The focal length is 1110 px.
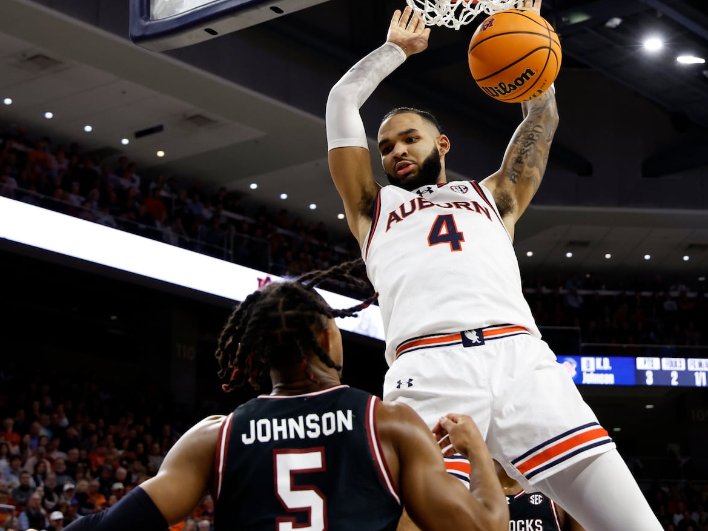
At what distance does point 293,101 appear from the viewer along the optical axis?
63.1 ft

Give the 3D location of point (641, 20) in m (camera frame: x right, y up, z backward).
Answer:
(4.80, 4.08, -18.30)

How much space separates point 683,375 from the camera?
23.1 metres

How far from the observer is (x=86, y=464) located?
1415 cm

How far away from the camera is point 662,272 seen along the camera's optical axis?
2828 cm

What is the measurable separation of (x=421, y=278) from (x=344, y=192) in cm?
54

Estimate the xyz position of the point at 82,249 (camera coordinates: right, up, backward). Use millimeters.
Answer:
(-4085, 248, -16869)

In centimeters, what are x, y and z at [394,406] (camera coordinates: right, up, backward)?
(10, -33, -263)

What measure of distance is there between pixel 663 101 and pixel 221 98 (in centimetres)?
891

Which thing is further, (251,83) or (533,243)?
(533,243)

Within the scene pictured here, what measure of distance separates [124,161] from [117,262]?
11.6 feet

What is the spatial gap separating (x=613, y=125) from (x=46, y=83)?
39.8 ft

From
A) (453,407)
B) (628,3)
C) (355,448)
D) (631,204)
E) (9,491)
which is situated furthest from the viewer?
(631,204)

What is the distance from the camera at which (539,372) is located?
3.66 meters

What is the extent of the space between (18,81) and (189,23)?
49.7ft

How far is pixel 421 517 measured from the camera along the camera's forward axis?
99.4 inches

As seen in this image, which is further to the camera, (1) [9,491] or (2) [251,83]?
(2) [251,83]

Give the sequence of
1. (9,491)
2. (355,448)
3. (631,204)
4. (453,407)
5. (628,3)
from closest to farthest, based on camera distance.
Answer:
1. (355,448)
2. (453,407)
3. (9,491)
4. (628,3)
5. (631,204)

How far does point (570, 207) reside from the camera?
77.2 ft

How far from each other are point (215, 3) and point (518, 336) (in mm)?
1643

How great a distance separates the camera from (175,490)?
2.52 meters

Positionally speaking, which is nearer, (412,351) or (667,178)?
(412,351)

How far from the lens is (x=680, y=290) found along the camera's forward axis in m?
26.1
